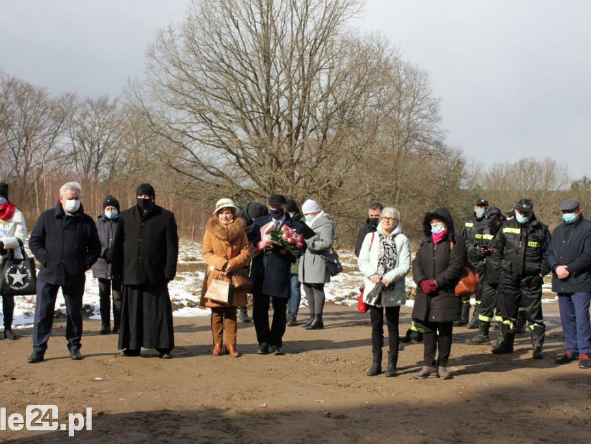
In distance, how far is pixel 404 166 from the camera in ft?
96.7

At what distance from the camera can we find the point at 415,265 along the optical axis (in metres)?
7.69

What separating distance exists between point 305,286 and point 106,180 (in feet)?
165

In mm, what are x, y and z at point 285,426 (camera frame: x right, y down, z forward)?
(-80, 1692, 5475)

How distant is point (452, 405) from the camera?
20.8 feet

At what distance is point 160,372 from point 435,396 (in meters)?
3.05

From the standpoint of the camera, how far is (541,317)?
8.82 metres

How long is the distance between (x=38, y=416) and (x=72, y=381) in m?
1.32

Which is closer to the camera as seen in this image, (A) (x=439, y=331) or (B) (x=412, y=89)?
(A) (x=439, y=331)

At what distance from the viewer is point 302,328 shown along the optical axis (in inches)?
445

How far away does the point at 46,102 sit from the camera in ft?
191

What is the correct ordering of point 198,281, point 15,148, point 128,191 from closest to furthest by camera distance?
1. point 198,281
2. point 128,191
3. point 15,148

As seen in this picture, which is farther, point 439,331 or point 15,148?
point 15,148

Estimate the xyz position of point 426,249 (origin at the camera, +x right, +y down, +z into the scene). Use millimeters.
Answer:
(1508, 311, 7603)

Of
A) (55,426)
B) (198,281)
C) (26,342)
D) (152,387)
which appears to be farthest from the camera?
(198,281)

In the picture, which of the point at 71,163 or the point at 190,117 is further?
the point at 71,163

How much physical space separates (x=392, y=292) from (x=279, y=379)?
1.58 m

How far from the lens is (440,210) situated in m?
7.65

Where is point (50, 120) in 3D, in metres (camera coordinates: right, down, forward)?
(-21.61, -8.92, 58.75)

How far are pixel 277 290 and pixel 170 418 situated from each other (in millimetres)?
3148

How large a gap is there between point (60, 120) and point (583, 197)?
156 feet

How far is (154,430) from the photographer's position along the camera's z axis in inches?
209

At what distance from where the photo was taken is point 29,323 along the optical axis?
11.1 metres
